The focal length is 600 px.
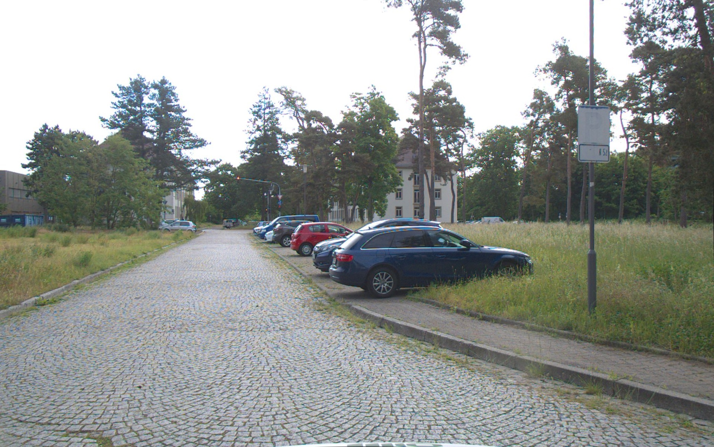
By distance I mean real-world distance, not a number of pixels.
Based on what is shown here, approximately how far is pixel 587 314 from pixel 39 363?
6.89m

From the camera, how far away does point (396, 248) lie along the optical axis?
12.9 metres

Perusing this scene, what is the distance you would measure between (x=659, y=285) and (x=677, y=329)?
50.7 inches

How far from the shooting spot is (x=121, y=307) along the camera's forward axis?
37.7ft

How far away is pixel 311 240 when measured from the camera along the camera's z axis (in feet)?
89.9

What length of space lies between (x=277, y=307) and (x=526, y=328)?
5030 millimetres

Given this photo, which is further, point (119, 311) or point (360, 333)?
point (119, 311)

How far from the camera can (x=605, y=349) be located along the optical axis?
7.23 metres

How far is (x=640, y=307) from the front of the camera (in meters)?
7.87

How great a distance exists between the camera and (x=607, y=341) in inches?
293

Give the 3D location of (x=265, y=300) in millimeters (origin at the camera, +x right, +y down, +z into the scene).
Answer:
(-2033, 1603, 12546)

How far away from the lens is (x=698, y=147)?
93.6 ft

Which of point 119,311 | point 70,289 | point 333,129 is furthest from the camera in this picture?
point 333,129

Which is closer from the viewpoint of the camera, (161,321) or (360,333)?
(360,333)

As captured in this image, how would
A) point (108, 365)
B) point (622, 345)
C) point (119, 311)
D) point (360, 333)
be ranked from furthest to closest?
point (119, 311) > point (360, 333) > point (622, 345) > point (108, 365)

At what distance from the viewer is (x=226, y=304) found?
11.7 metres

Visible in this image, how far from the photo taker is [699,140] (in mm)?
27957

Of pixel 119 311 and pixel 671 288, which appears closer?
pixel 671 288

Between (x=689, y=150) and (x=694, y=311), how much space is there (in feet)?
82.1

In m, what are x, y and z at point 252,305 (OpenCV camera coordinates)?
(-2.16, 1.59, 11.78)

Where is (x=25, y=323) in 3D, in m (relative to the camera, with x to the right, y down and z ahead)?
(-5.67, 1.65, 10.07)

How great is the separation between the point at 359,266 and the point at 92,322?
5219 mm

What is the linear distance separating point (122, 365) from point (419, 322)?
4.40 metres
